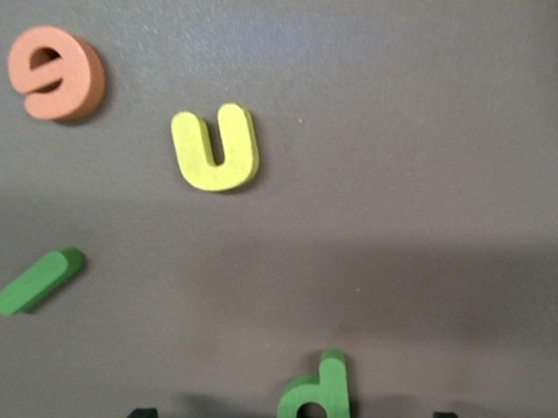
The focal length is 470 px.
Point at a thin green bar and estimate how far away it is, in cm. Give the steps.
Pixel: (55, 268)
Edges: (28, 268), (48, 294)
Apparent span = sqrt((48 - 28)^2 + (294 - 268)^2) = 33 px
Real span ≈ 1.0 cm
Distance from the camera = focal length * real span / apparent span = 470 * 1.0 / 33 = 14.2 cm
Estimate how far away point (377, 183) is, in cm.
14.6
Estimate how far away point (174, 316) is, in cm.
16.0
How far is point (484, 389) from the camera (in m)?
0.156
